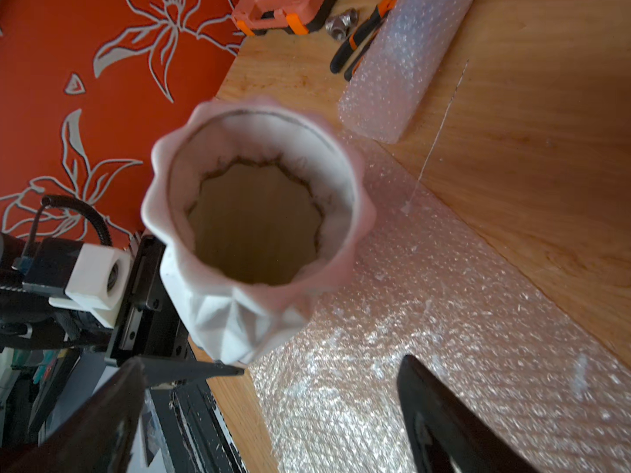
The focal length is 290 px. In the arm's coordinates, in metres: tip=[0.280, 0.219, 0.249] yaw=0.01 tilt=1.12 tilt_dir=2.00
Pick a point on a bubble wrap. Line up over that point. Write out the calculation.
Bubble wrap: at (393, 76)
Spot straight below the gripper: (449, 377)
Error right in the picture ≈ 0.027 m, ignoring height (the point only appears left of the landing spot because of the viewpoint)
Error up in the picture ≈ 0.278 m
Picture right, in the arm's axes = (cos(yaw), sin(yaw)) = (cos(0.01), sin(0.01)) = (1.000, 0.010)
Picture up, in the arm's axes = (-sin(yaw), cos(yaw)) = (-0.010, 1.000)
Move = error right · picture right + error up · picture up = 0.027 · (1.000, 0.010) + 0.278 · (-0.010, 1.000) = (0.024, 0.278) m
New position = tip + move = (0.280, 0.219) + (0.024, 0.278) = (0.304, 0.497) m
Distance to move = √(0.024² + 0.278²) = 0.279 m
Already lined up (within 0.02 m)? 0.279 ≥ 0.02, so no
